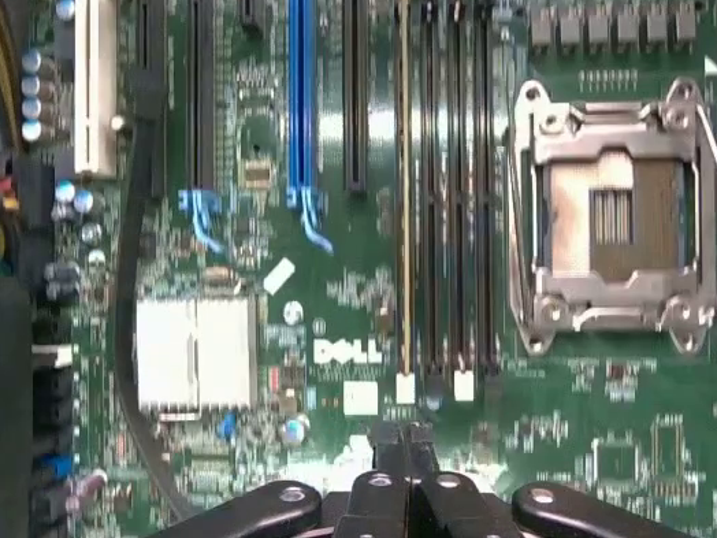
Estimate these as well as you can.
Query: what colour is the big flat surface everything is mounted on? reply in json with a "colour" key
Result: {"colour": "green"}
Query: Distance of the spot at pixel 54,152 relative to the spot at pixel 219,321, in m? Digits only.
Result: 0.098
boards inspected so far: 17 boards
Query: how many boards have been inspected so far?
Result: 17 boards
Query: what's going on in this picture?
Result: a dark gripper is reaching in over a dell computer motherboard with an exposed cpu socket, several long slots and a silvery heatsink.
